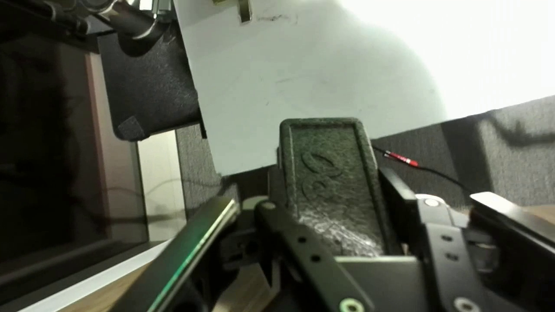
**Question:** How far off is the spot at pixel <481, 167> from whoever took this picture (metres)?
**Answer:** That's 1.100 m.

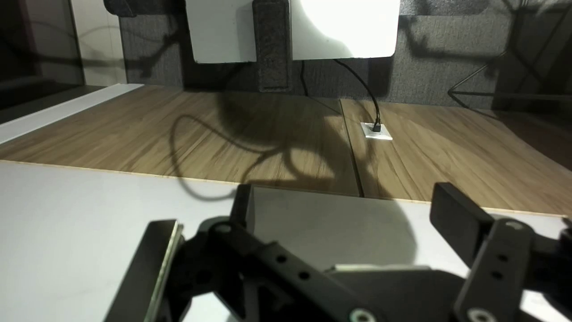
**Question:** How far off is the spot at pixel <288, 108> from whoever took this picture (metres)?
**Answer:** That's 1.297 m.

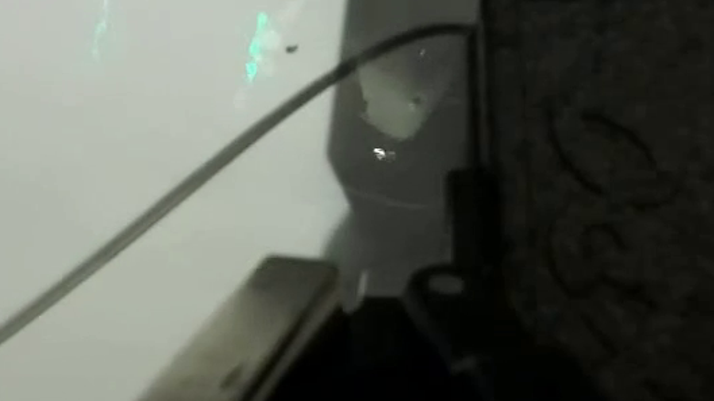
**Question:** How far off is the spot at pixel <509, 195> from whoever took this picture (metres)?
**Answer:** That's 0.149 m.

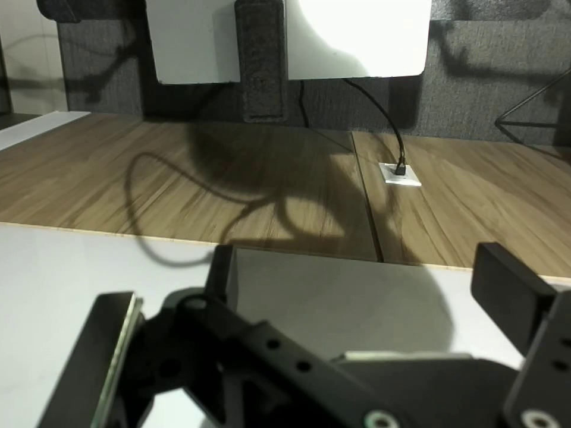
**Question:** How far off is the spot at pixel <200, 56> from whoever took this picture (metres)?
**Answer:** That's 0.488 m.

